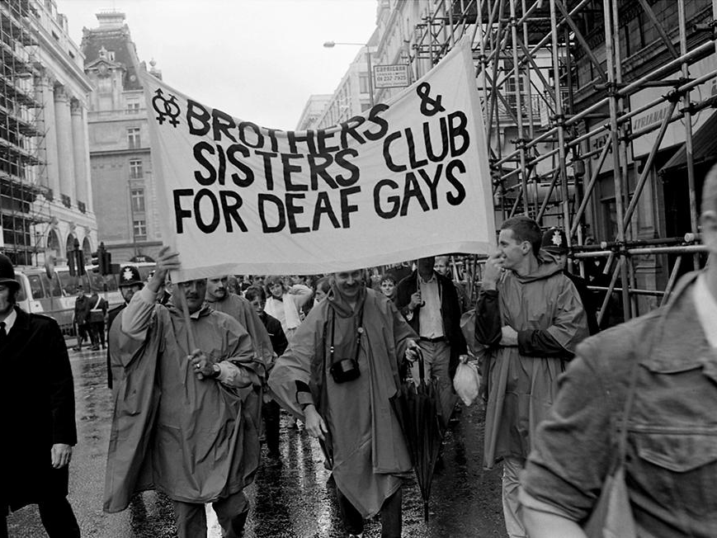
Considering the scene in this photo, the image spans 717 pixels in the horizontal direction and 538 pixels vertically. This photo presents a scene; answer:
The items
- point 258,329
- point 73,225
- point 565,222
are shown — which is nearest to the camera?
point 258,329

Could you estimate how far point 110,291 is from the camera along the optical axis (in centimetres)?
3916

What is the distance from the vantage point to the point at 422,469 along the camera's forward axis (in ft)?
15.6

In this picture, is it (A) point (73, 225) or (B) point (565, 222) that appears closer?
(B) point (565, 222)

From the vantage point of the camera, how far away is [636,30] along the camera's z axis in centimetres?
1280

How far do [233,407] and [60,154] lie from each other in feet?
183

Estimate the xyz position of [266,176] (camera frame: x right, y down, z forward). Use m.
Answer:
(-0.58, -0.58, 5.05)

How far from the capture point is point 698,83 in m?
6.20

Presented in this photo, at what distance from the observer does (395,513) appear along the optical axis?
15.2 feet

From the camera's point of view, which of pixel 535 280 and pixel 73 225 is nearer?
pixel 535 280

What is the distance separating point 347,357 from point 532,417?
111cm

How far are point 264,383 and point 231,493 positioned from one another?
4.99 feet

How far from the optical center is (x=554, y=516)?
159 centimetres

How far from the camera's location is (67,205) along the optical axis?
54.8 metres

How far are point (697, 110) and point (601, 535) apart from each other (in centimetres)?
558

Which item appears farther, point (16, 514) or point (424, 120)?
point (16, 514)

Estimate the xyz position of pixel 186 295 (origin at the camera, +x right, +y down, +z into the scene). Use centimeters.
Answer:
(-102, 16, 474)

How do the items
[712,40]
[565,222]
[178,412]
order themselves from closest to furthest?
1. [178,412]
2. [712,40]
3. [565,222]

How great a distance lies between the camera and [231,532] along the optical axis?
4.62 metres

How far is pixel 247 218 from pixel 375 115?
3.41 ft

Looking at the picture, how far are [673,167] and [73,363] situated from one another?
15.8 metres

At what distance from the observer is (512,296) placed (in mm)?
4713

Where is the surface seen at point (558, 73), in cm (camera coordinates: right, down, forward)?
(216, -212, 864)
